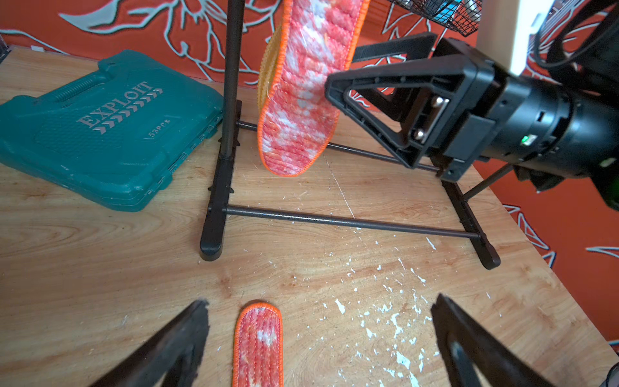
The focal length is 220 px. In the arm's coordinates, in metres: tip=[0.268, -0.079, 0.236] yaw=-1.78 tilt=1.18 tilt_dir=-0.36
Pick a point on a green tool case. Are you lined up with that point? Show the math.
Green tool case: pixel (106, 136)
Spot straight below the gripper: (251, 351)
Error right in the picture ≈ -0.227 m
Error up in the picture ≈ 0.204 m
Picture right, in the arm's axes = (cos(yaw), sin(yaw)) = (cos(-1.78), sin(-1.78)) = (-0.208, -0.978)
Picture up, in the arm's axes = (-sin(yaw), cos(yaw)) = (0.978, -0.208)
Move = error right × picture right + error up × picture up = -0.227 × (-0.208, -0.978) + 0.204 × (0.978, -0.208) = (0.247, 0.180) m
New position = tip + move = (0.268, -0.079) + (0.247, 0.180) = (0.515, 0.101) m
Length of the move = √(0.247² + 0.180²) = 0.306 m
Lined up (within 0.02 m)? 0.306 ≥ 0.02, so no
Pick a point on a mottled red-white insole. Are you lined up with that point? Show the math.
Mottled red-white insole: pixel (321, 27)
Spot straight below the gripper: (251, 351)
Error right in the picture ≈ -0.013 m (measured parallel to the ground, though from here the point appears right of the landing spot)
Error up in the picture ≈ 0.149 m
Picture right, in the arm's axes = (cos(yaw), sin(yaw)) = (cos(-1.78), sin(-1.78)) = (-0.208, -0.978)
Picture up, in the arm's axes = (-sin(yaw), cos(yaw)) = (0.978, -0.208)
Move = error right × picture right + error up × picture up = -0.013 × (-0.208, -0.978) + 0.149 × (0.978, -0.208) = (0.148, -0.018) m
New position = tip + move = (0.268, -0.079) + (0.148, -0.018) = (0.416, -0.097) m
Length of the move = √(0.148² + (-0.018)²) = 0.149 m
Lined up (within 0.02 m)? 0.149 ≥ 0.02, so no
